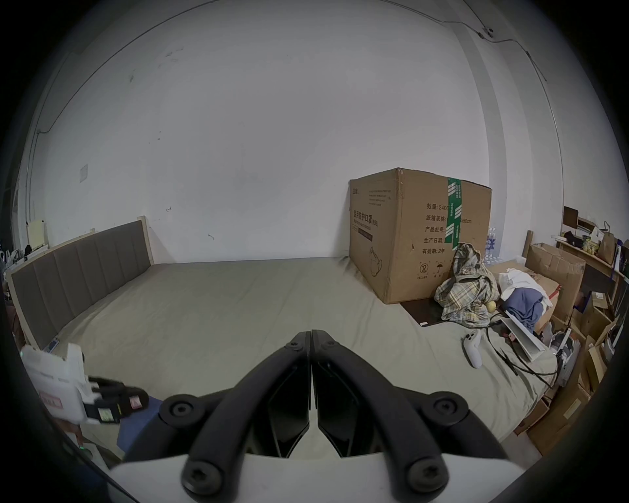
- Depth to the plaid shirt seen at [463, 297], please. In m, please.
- 0.488 m
